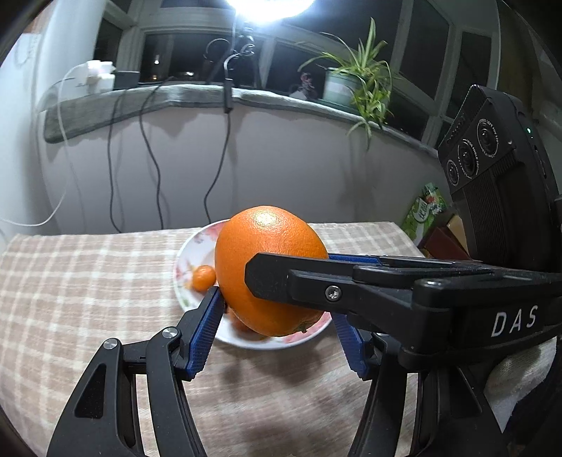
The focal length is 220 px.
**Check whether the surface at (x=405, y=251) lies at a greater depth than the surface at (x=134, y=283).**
yes

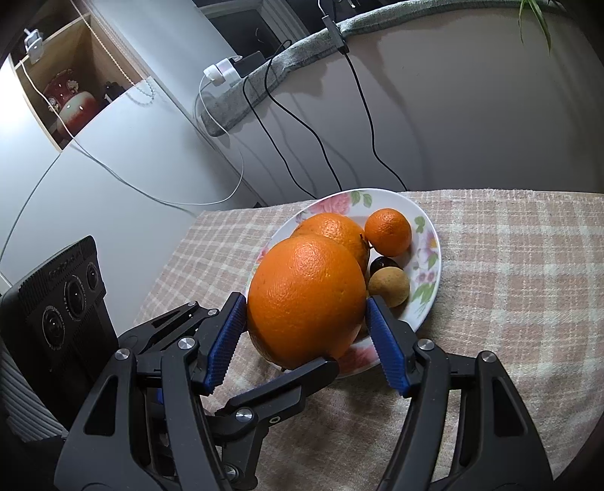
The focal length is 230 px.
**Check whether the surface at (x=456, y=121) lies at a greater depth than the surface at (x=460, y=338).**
yes

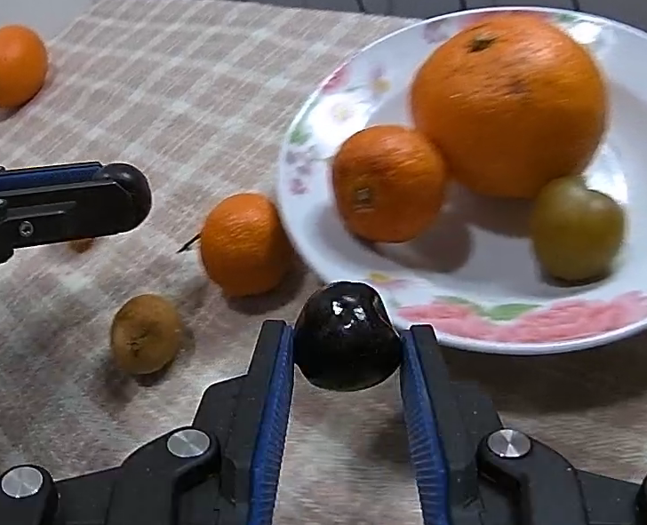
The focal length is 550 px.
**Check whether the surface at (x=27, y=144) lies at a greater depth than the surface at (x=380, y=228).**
yes

